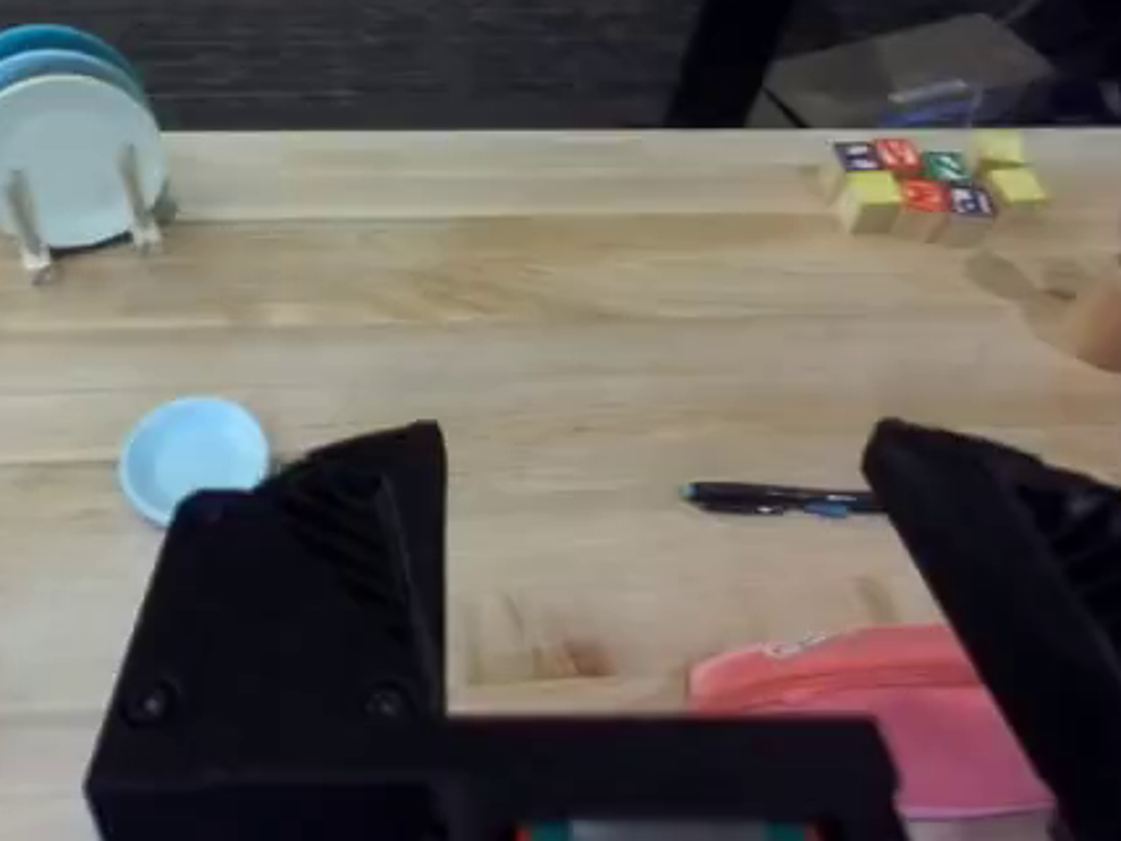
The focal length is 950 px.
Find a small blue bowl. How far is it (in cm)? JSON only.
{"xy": [192, 454], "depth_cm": 53.2}
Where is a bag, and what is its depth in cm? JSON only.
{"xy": [868, 682], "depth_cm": 42.7}
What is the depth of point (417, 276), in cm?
62.6
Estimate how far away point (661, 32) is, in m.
2.112
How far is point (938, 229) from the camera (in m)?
0.660
